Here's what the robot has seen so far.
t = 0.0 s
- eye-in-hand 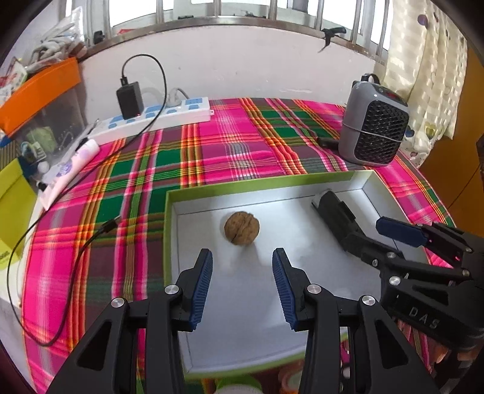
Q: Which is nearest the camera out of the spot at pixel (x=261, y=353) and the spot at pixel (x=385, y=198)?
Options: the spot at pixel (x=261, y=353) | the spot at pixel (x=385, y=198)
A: the spot at pixel (x=261, y=353)
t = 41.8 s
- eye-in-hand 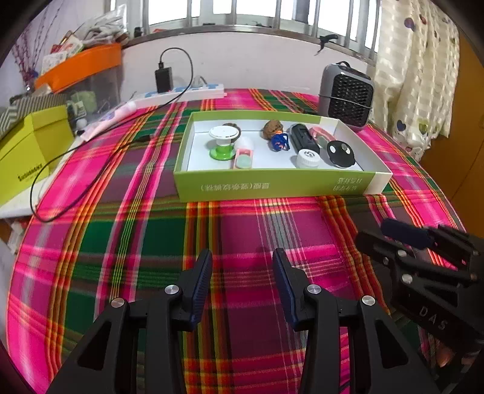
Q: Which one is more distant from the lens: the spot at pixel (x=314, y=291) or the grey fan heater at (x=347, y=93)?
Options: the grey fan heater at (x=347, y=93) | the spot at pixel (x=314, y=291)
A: the grey fan heater at (x=347, y=93)
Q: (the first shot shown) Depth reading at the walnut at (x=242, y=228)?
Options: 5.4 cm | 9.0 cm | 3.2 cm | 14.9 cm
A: 14.9 cm
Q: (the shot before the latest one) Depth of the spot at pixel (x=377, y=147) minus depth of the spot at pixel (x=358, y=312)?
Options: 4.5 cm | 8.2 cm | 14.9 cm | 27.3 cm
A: 14.9 cm
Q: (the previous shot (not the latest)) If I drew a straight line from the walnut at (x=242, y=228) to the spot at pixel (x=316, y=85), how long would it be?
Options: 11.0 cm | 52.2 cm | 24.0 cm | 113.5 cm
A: 52.2 cm
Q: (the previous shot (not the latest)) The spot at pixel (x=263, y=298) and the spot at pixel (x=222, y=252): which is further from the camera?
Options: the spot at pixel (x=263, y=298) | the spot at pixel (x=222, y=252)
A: the spot at pixel (x=222, y=252)
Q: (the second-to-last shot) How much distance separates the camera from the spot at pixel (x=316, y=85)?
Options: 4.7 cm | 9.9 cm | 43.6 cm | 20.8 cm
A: 43.6 cm
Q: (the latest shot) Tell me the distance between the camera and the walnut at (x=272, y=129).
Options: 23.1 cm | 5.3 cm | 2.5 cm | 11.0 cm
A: 23.1 cm
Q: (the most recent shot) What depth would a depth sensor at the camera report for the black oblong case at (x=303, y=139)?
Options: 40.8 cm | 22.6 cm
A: 22.6 cm
